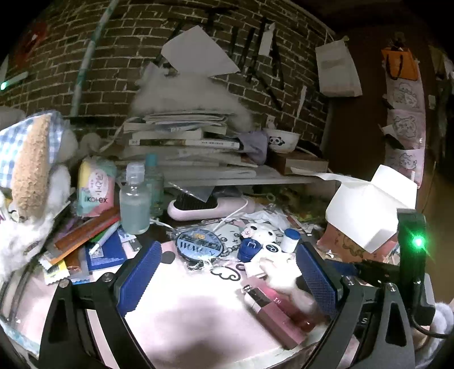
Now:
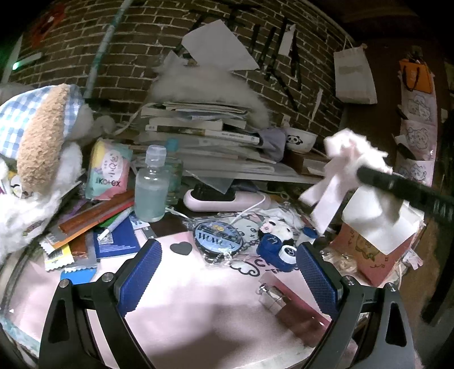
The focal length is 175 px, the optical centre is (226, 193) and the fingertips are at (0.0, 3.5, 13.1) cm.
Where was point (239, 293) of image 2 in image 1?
[221, 297]
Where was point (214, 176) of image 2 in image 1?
[195, 185]
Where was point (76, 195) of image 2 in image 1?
[69, 213]
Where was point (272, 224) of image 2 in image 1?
[253, 229]
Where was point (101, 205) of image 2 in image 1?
[91, 222]
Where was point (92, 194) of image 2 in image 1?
[83, 212]
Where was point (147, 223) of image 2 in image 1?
[133, 235]
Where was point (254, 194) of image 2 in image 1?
[238, 199]
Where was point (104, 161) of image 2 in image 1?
[90, 181]
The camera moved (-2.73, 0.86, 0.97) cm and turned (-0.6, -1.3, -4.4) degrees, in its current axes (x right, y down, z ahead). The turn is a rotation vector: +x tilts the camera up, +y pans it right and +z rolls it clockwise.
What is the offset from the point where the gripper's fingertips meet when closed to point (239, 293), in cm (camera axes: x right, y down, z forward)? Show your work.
In image 1: (221, 297)
Lens distortion: too large to triangulate
Estimated depth ~ 16.8 cm
Right of the camera ~ 1.4 cm
Down from the camera ~ 10.8 cm
Offset = (right, down, depth) - fingertips = (1.4, 10.8, 16.8) - (0.0, 3.5, 13.1) = (1.4, 7.3, 3.7) cm
Would the fingertips close on that exact spot? no
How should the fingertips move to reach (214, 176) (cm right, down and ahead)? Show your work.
In image 1: (195, 185)
Lens distortion: small
Corrected for the turn = (195, 185) rotated by (0.6, 1.3, 4.4) degrees = (200, 181)
Shift in x = 200 - 214 = -14 px
Pixels from centre = 200 - 226 = -26 px
Depth = (focal length * move right - pixels from centre * move ahead) / shift = (175 * (-2.73) - (-26) * 0.97) / (-14) = (-477.75 - (-25.22)) / (-14) = -452.53 / (-14) = 32.3 cm
Right of the camera = (x - centre x) * depth / focal length = (214 - 226) * 32.3 / 175 = -2.2 cm
Down from the camera = (y - centre y) * depth / focal length = (176 - 193) * 32.3 / 175 = -3.1 cm
Offset = (right, down, depth) - fingertips = (-2.2, -3.1, 32.3) - (0.0, 3.5, 13.1) = (-2.2, -6.6, 19.2) cm
Would the fingertips close on that exact spot? no
